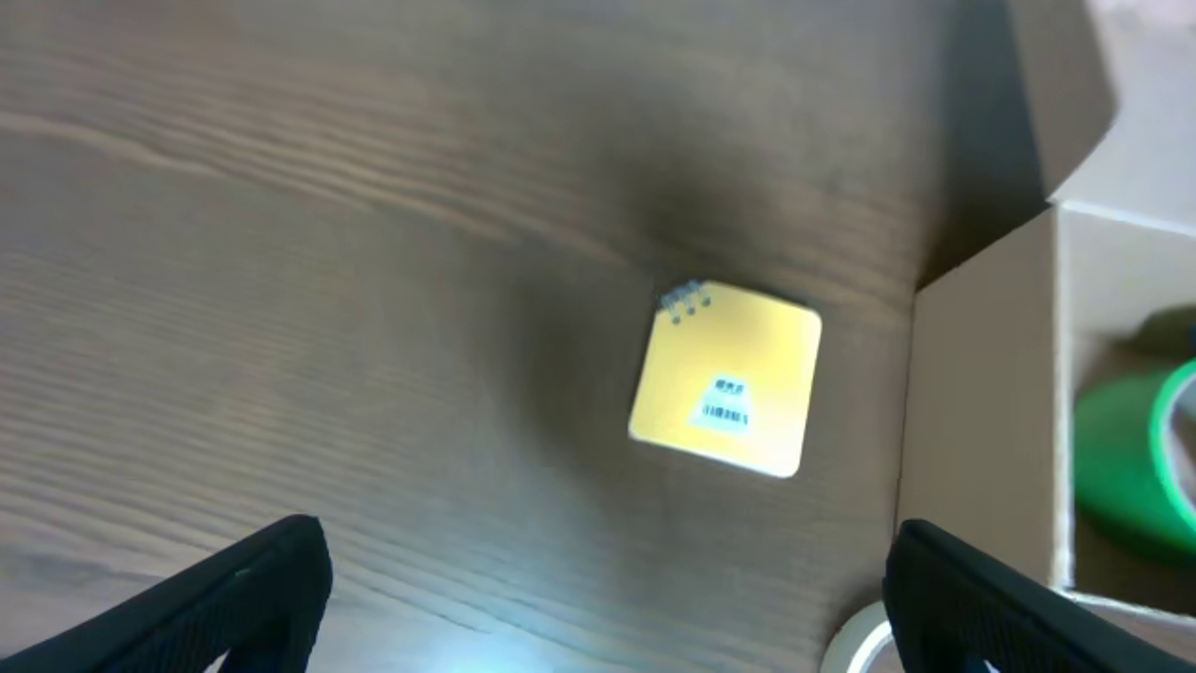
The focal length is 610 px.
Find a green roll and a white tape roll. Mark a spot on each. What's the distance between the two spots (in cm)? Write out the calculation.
Green roll: at (1140, 466), depth ≈ 24.3 cm
White tape roll: at (858, 644), depth ≈ 24.3 cm
Offset in the image plane ≈ 13.5 cm
Depth offset = 24.3 − 24.3 = 0.0 cm
Distance = √(offset in the image plane² + depth offset²) = √(13.5² + 0.0²) = 13.5 cm
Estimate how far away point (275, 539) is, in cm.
8.5
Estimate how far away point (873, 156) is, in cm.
33.1
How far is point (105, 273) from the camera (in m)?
0.291
